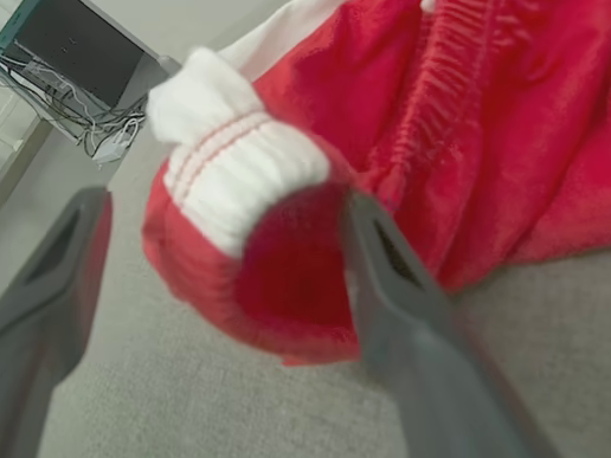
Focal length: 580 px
Checking: how far is the surface at (128, 394) from my camera right now?
around 30.7 centimetres
Taking depth into account, what's the distance between the surface at (128, 394) and the surface at (60, 12)?
around 199.7 centimetres
What distance separates the surface at (438, 450) from the camera?
around 7.3 centimetres
Okay, the surface at (91, 246) versus the surface at (60, 12): which one's closer to the camera?
the surface at (91, 246)
Find the depth of the surface at (365, 449).
around 18.9 centimetres
how far away is the surface at (275, 387) from the camera in this shot
around 22.8 centimetres
